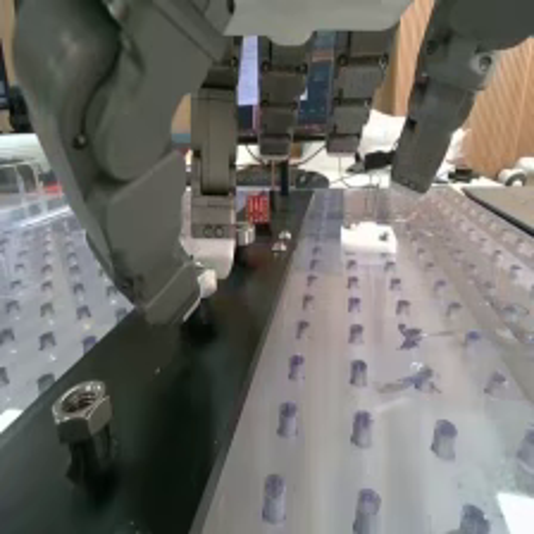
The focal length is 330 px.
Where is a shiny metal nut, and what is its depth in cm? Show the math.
Pixel: (84, 411)
Endpoints: (76, 387), (89, 437)
Size in the image = √((89 − 76)² + (437 − 387)²) = 52 px
Real size ≈ 1.3 cm
Distance = focal length × real size / size in the image = 330 × 1.3 / 52 = 8.2 cm
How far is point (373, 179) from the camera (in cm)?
93.2
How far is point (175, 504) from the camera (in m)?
0.077
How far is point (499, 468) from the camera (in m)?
0.089
